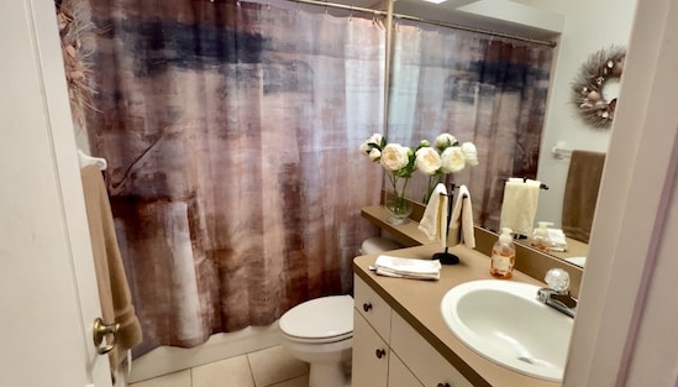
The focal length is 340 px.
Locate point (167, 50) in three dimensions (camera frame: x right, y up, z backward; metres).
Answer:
(-0.80, 0.67, -1.61)

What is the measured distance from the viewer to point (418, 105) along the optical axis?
1949 mm

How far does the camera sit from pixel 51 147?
0.64 metres

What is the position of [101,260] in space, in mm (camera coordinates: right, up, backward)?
(-823, -233, -1203)

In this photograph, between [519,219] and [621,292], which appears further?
[519,219]

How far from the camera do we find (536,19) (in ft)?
4.26

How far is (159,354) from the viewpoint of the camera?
6.45 ft

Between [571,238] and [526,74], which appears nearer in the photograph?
[571,238]

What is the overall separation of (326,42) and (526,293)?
60.8 inches

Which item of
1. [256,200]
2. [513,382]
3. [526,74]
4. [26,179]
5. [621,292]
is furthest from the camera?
[256,200]

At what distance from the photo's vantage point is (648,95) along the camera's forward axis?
0.32 metres

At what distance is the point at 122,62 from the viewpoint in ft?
5.09

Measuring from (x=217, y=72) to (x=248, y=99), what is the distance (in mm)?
190

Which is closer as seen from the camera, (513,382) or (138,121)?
(513,382)

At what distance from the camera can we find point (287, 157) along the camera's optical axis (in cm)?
192

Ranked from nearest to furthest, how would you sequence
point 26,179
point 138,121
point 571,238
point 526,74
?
1. point 26,179
2. point 571,238
3. point 526,74
4. point 138,121

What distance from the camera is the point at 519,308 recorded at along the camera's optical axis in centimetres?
106

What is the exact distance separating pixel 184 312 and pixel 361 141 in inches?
54.9

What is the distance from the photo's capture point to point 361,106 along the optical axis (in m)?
2.00

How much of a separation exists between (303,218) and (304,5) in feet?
3.91

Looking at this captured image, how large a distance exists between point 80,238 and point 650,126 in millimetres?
983

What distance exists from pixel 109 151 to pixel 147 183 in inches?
8.3

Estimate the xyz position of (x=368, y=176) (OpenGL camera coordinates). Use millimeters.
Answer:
(191, 108, -2119)
